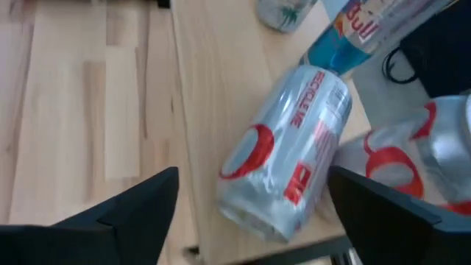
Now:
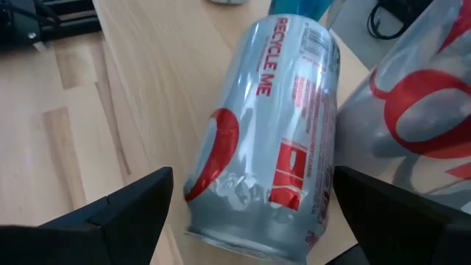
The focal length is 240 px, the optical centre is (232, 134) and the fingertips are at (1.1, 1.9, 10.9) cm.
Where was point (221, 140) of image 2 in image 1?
[260, 147]
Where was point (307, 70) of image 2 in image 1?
[327, 116]
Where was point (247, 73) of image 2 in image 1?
[285, 103]
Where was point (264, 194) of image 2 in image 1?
[281, 192]
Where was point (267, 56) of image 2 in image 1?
[303, 98]
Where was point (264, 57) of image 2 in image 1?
[301, 98]
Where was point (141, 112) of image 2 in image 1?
[191, 101]
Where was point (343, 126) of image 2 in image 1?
[336, 160]
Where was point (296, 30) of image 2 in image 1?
[328, 85]
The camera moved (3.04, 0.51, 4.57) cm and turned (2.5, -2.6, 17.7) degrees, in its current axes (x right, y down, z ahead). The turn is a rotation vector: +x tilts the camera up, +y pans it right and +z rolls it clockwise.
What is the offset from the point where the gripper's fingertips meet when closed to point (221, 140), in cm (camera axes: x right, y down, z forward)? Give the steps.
Same point in image 1: (260, 147)
Lens distortion: small
Corrected for the turn = (260, 147) rotated by (-2.5, 2.6, -17.7) degrees = (275, 147)
Disparity in x = 275 - 221 = 54 px
Pixels from centre = 275 - 232 = 43 px
Depth = (focal length × move right - pixels from centre × move ahead) / disparity = (240 × 3.04 - 43 × 4.57) / 54 = (729.6 - 196.51) / 54 = 533.09 / 54 = 9.9 cm
Right of the camera = (x - centre x) × depth / focal length = (221 - 232) × 9.9 / 240 = -0.5 cm
Down from the camera = (y - centre y) × depth / focal length = (140 - 134) × 9.9 / 240 = 0.2 cm
Offset = (right, down, depth) - fingertips = (-0.5, 0.2, 9.9) - (1.1, 1.9, 10.9) = (-1.6, -1.7, -1.0) cm
Would closing now pinch that exact spot? no
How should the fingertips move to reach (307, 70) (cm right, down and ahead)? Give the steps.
Same point in image 1: (327, 116)
Lens distortion: small
Corrected for the turn = (327, 116) rotated by (-2.5, 2.6, -17.7) degrees = (331, 96)
Disparity in y = 96 - 70 = 26 px
Pixels from centre = 96 - 134 = -38 px
Depth = (focal length × move down - pixels from centre × move ahead) / disparity = (240 × 0.51 - (-38) × 4.57) / 26 = (122.4 - (-173.66)) / 26 = 296.06 / 26 = 11.4 cm
Right of the camera = (x - centre x) × depth / focal length = (307 - 232) × 11.4 / 240 = 3.6 cm
Down from the camera = (y - centre y) × depth / focal length = (70 - 134) × 11.4 / 240 = -3.0 cm
Offset = (right, down, depth) - fingertips = (3.6, -3.0, 11.4) - (1.1, 1.9, 10.9) = (2.5, -4.9, 0.5) cm
Would closing now pinch that exact spot? no
